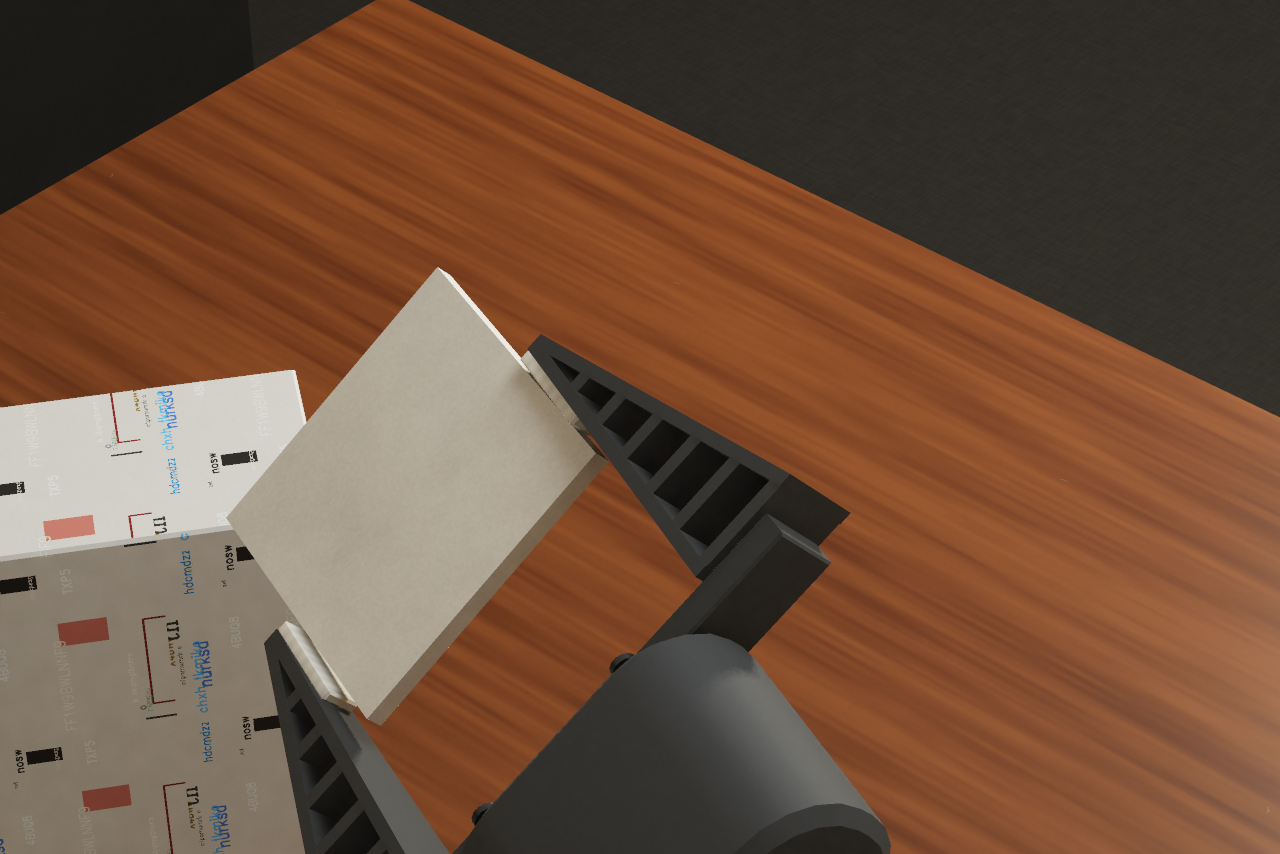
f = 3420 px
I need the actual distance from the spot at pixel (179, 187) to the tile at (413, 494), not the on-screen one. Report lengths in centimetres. 61.2
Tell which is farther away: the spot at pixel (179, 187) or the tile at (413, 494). spot at pixel (179, 187)
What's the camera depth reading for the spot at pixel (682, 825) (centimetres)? 52.7
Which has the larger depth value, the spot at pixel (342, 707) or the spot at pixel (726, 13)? spot at pixel (726, 13)
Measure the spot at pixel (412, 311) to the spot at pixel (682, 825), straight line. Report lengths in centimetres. 14.3
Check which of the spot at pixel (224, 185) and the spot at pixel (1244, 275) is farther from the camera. spot at pixel (1244, 275)
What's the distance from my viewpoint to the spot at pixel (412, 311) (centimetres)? 63.2
